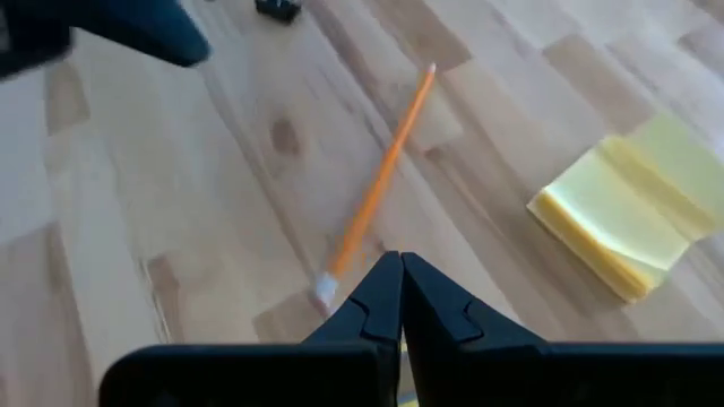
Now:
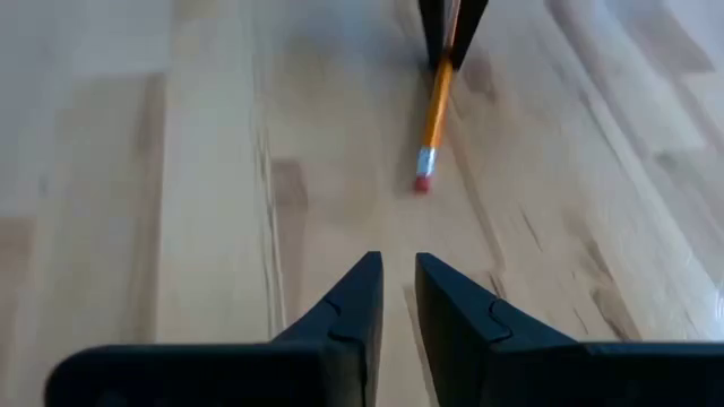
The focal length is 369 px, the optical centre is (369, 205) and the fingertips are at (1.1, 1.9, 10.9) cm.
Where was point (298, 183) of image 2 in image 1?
[168, 271]
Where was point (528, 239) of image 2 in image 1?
[334, 255]
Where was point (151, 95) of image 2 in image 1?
[52, 242]
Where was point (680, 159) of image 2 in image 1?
[444, 148]
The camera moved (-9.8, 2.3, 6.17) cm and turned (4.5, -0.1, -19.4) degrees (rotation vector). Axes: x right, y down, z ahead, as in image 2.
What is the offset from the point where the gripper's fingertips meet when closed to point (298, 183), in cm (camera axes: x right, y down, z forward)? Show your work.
In image 1: (168, 271)
Lens distortion: small
Corrected for the turn = (168, 271) rotated by (-4.5, 0.1, 19.4) degrees = (151, 229)
Parallax in x = 151 − 298 = -147 px
Pixels from centre = 151 − 369 = -218 px
Depth = (focal length × move right − pixels from centre × move ahead) ÷ parallax = (369 × (-9.8) − (-218) × 6.17) ÷ (-147) = (-3616.2 − (-1345.06)) ÷ (-147) = -2271.14 ÷ (-147) = 15.4 cm
Right of the camera = (x − centre x) × depth ÷ focal length = (298 − 369) × 15.4 ÷ 369 = -3.0 cm
Down from the camera = (y − centre y) × depth ÷ focal length = (183 − 205) × 15.4 ÷ 369 = -0.9 cm
From the fingertips = (right, down, depth) − fingertips = (-3.0, -0.9, 15.4) − (1.1, 1.9, 10.9) = (-4.1, -2.8, 4.5) cm
Would the fingertips close on that exact spot? no
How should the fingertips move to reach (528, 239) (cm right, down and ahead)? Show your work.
In image 1: (334, 255)
Lens distortion: small
Corrected for the turn = (334, 255) rotated by (-4.5, 0.1, 19.4) degrees = (315, 270)
Parallax in x = 315 − 528 = -213 px
Pixels from centre = 315 − 369 = -54 px
Depth = (focal length × move right − pixels from centre × move ahead) ÷ parallax = (369 × (-9.8) − (-54) × 6.17) ÷ (-213) = (-3616.2 − (-333.18)) ÷ (-213) = -3283.02 ÷ (-213) = 15.4 cm
Right of the camera = (x − centre x) × depth ÷ focal length = (528 − 369) × 15.4 ÷ 369 = 6.6 cm
Down from the camera = (y − centre y) × depth ÷ focal length = (239 − 205) × 15.4 ÷ 369 = 1.4 cm
From the fingertips = (right, down, depth) − fingertips = (6.6, 1.4, 15.4) − (1.1, 1.9, 10.9) = (5.5, -0.5, 4.5) cm
Would the fingertips close on that exact spot? no
